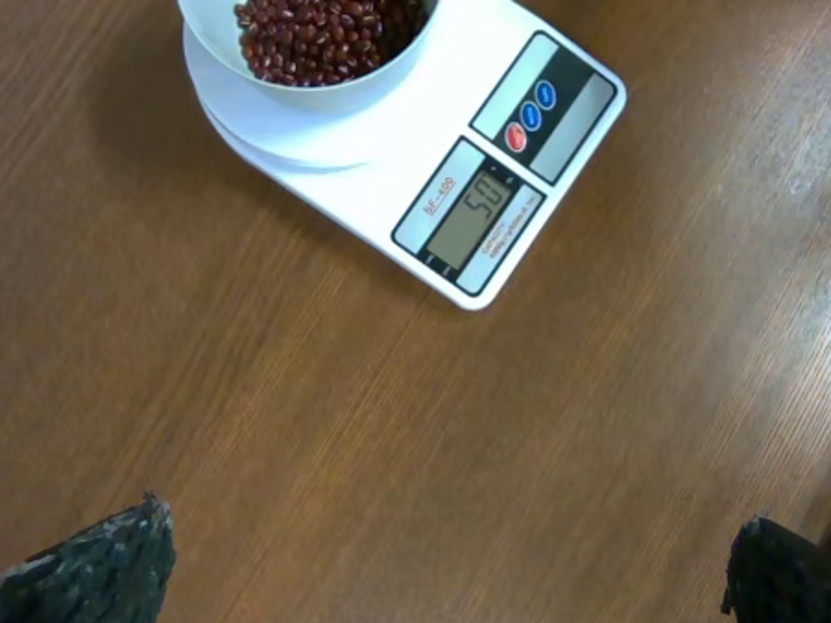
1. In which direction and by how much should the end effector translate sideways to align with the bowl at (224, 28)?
113 mm to the left or so.
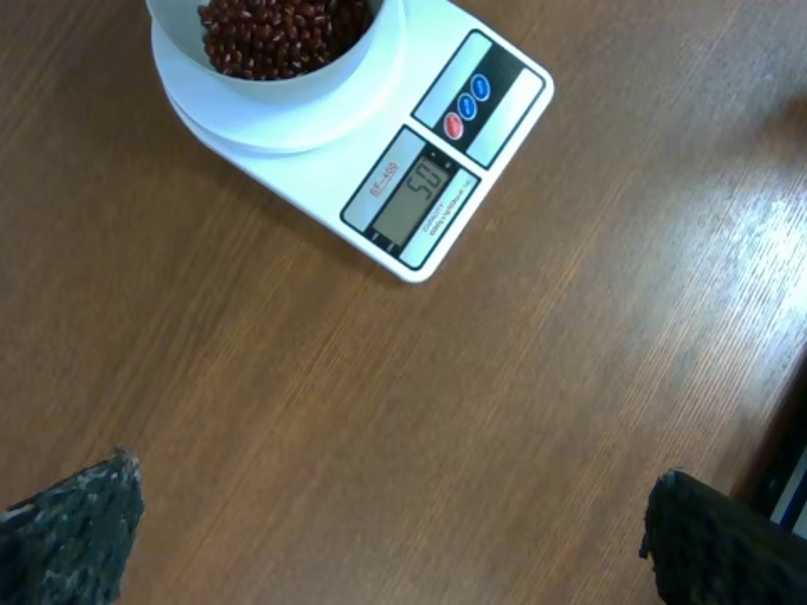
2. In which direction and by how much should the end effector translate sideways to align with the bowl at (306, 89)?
48 mm to the left or so.
